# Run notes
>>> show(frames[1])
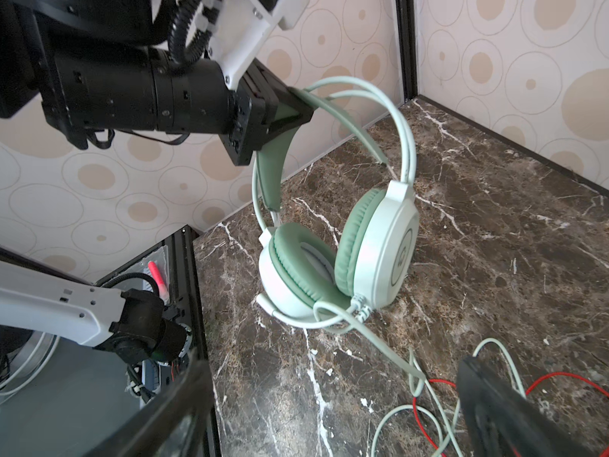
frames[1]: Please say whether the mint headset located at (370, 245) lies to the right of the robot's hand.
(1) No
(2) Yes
2
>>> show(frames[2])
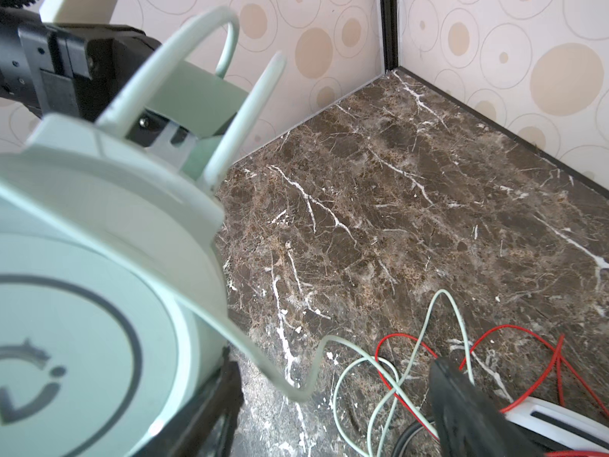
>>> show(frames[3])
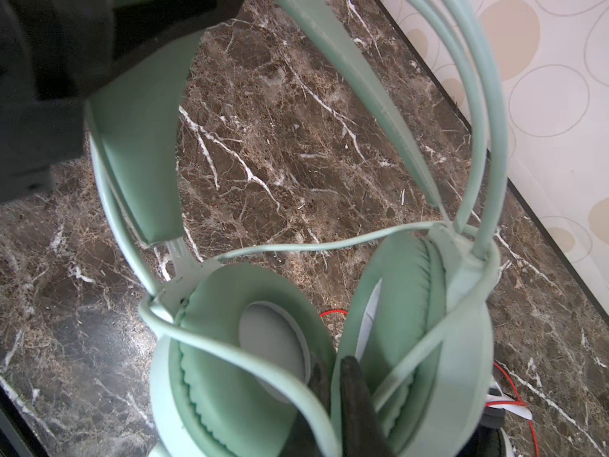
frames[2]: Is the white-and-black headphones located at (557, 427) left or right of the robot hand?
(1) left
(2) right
2
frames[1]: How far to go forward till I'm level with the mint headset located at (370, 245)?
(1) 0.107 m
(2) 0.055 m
1
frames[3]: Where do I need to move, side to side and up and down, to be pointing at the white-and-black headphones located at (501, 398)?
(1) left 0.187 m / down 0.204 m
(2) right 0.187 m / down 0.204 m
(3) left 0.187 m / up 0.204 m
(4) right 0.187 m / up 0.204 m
2
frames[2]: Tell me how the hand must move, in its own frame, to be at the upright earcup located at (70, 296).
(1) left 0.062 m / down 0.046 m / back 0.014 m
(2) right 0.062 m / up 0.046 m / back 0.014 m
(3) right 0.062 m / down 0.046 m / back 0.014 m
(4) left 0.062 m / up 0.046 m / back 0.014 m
4
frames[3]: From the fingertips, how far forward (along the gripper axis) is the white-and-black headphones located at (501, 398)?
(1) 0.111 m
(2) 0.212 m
1
